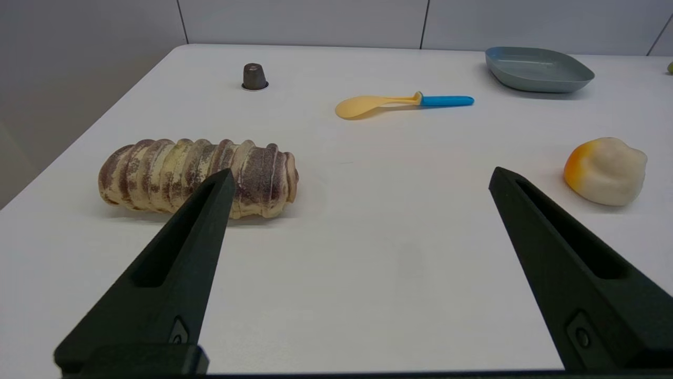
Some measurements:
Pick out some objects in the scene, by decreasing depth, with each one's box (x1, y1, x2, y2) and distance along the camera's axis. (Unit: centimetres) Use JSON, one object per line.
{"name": "gray plastic bowl", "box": [485, 47, 595, 93], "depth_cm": 51.9}
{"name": "dark gray plastic cap", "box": [242, 63, 269, 91], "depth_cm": 43.1}
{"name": "yellow spoon blue handle", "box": [419, 96, 474, 106], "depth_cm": 41.7}
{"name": "white and orange bun", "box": [564, 137, 647, 206], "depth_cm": 27.6}
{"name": "brown striped bread roll", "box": [98, 139, 299, 218], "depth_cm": 24.5}

